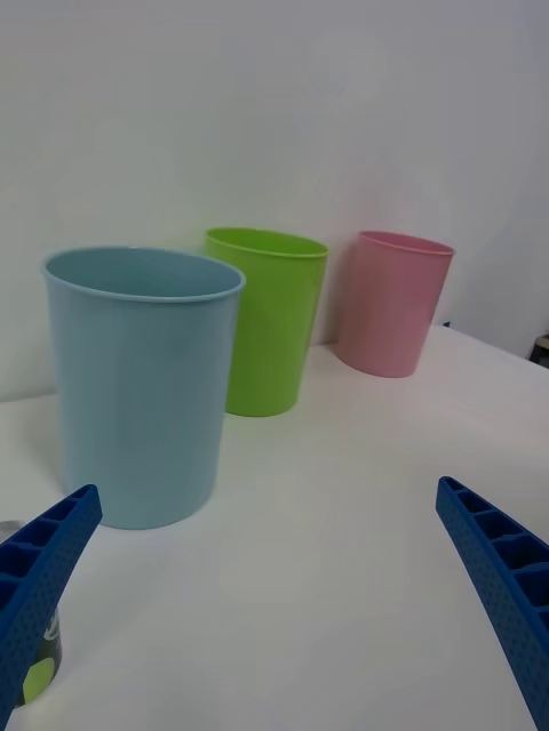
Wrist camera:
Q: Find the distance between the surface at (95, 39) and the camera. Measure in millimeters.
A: approximately 462 millimeters
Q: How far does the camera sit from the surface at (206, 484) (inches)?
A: approximately 17.2 inches
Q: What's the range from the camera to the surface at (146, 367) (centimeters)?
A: approximately 33.7 centimeters
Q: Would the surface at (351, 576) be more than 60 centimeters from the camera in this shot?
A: no
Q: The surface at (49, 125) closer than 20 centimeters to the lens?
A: no
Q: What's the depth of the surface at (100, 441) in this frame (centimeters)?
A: approximately 36.7 centimeters
